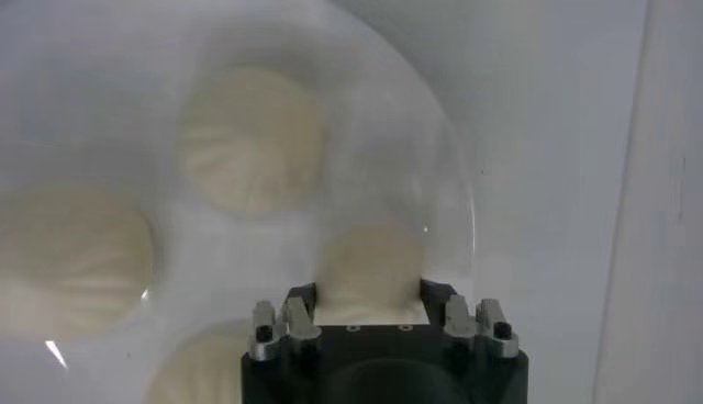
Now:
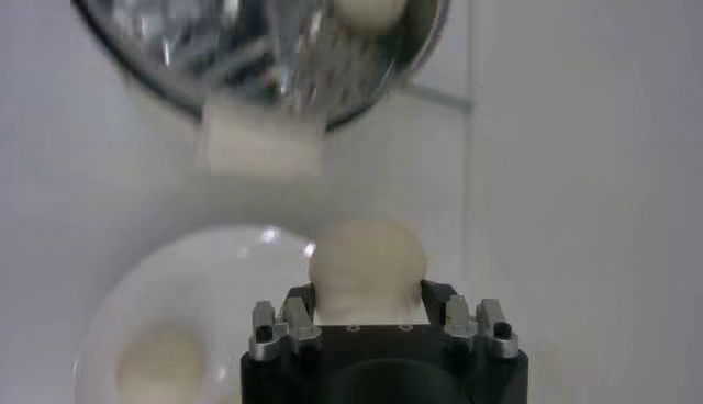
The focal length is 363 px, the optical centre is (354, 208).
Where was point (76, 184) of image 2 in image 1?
out of view
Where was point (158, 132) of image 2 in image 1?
out of view
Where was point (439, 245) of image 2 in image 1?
[599, 82]
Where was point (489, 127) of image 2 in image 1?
out of view
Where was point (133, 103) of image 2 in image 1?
out of view
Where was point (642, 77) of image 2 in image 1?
out of view
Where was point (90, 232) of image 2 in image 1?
out of view
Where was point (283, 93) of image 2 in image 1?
out of view
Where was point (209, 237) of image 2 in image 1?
out of view
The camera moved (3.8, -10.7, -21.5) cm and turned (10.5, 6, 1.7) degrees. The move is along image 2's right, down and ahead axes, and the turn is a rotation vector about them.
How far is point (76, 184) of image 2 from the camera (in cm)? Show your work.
Same point in image 1: out of view, so can't triangulate
Estimated depth ~ 37.1 cm
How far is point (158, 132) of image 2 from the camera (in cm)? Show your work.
Same point in image 1: out of view, so can't triangulate
Estimated depth ~ 40.5 cm
